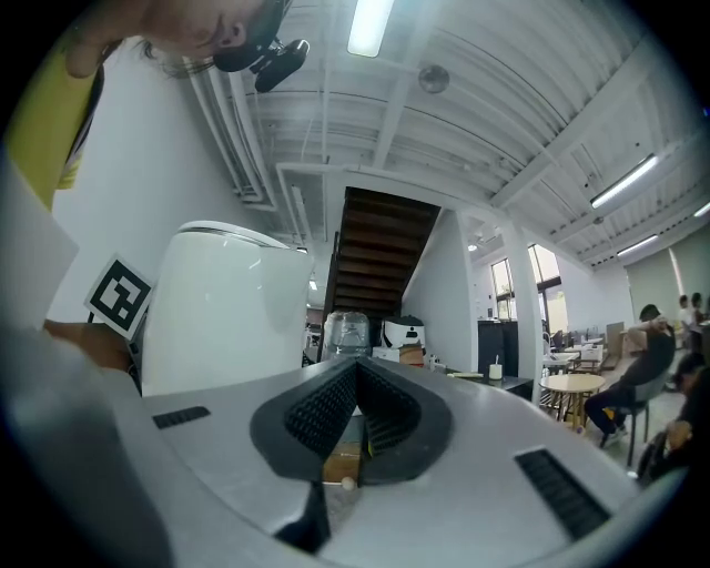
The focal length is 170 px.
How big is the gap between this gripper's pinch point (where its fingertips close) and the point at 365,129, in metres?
1.990

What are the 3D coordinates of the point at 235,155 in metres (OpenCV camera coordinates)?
(-1.313, -1.364, 1.340)

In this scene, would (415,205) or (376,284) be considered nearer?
(415,205)

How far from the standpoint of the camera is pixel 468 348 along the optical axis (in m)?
1.456

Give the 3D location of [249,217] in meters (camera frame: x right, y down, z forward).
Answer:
(-1.582, -0.929, 2.152)

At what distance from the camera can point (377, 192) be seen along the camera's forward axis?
202.8 centimetres

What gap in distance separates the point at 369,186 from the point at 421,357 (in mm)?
2077

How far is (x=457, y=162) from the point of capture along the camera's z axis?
4.817ft

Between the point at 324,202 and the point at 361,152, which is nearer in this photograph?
the point at 361,152

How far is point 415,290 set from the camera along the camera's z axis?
9.321 feet

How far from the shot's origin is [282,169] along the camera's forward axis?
4.798ft

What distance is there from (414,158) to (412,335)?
2.173 m

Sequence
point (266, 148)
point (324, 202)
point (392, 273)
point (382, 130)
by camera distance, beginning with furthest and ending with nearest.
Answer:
point (392, 273) → point (324, 202) → point (266, 148) → point (382, 130)

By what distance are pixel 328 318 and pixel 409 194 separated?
191.1 centimetres

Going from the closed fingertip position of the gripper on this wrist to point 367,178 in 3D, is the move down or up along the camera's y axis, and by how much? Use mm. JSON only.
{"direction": "up", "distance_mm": 1158}

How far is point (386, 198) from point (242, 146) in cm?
173.9

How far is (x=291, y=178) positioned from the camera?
1876 mm

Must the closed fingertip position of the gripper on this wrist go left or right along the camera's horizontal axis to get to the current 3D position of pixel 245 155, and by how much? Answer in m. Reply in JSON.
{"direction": "left", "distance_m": 1.100}

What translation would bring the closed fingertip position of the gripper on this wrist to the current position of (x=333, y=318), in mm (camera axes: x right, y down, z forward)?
(-291, 449, 2048)

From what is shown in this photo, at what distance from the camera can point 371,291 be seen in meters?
3.172

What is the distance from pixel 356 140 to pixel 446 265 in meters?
1.824

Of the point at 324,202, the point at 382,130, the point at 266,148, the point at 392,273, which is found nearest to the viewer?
the point at 382,130

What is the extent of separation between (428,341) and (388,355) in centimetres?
82.5

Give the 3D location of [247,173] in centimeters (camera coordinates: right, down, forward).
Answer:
(-117.8, -116.9, 145.7)

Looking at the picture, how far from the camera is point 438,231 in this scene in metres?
2.283

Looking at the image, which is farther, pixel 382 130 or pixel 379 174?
pixel 379 174

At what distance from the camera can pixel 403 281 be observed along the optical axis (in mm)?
3006
